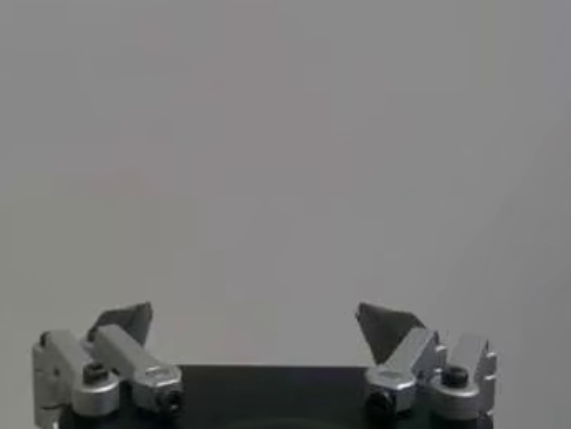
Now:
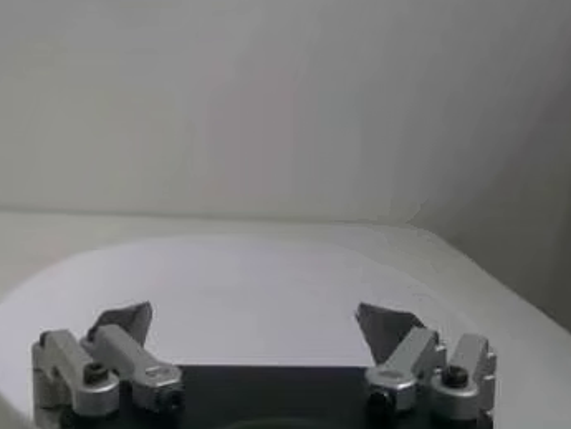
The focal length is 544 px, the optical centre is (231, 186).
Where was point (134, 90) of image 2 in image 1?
hidden
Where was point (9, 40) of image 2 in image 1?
[73, 323]
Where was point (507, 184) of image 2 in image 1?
out of view
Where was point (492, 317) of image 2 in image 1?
out of view
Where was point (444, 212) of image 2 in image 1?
out of view
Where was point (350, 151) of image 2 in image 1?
out of view
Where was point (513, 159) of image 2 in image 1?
out of view
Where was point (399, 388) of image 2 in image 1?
on the gripper
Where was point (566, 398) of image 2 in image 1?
out of view
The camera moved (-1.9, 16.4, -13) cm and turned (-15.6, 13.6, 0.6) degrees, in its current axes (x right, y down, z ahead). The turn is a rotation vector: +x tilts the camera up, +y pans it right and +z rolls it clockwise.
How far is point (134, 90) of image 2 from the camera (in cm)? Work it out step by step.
Match in image 1: hidden, so can't triangulate
Depth ≈ 63.9 cm
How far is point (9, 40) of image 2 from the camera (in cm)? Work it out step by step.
Match in image 1: (73, 323)
Lens distortion: small
Corrected for the turn = (73, 323) rotated by (15.6, -13.6, -0.6) degrees = (-72, 180)
Shift in y = 180 − 40 = 140 px
Pixels from centre = 180 − 186 = -6 px
Depth = (focal length × move down − pixels from centre × move ahead) ÷ shift = (544 × 16.4 − (-6) × (-13)) ÷ 140 = (8921.6 − 78) ÷ 140 = 8843.6 ÷ 140 = 63.2 cm
